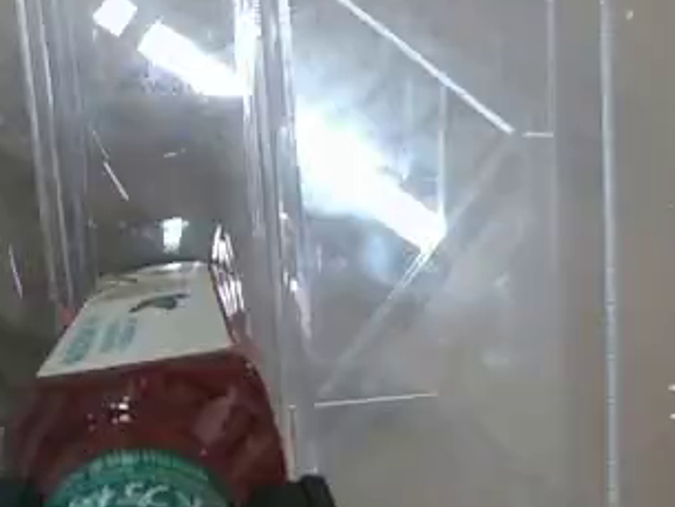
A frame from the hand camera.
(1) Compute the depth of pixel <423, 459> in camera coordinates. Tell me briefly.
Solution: About 16.0 in from the camera.
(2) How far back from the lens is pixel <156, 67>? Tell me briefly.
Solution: Estimated at 14.1 in.
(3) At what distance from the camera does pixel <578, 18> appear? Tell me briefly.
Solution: 15.2 in or so.
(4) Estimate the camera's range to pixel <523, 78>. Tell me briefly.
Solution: Roughly 15.2 in.
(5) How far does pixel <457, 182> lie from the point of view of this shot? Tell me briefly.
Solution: Its depth is about 15.3 in.
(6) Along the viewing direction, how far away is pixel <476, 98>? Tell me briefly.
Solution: It's about 15.1 in away.
